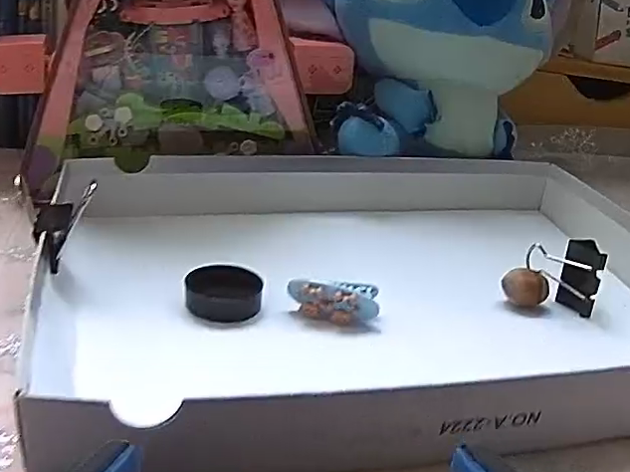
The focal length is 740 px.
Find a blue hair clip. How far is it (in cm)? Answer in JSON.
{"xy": [335, 300], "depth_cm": 31.0}
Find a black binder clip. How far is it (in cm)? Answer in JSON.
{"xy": [578, 270], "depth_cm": 34.2}
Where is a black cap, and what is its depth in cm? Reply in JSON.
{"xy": [223, 295], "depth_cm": 31.2}
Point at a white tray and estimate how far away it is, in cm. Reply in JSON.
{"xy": [403, 420], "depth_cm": 22.5}
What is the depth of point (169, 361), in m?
0.280
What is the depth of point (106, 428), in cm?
20.4
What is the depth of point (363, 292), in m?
0.312
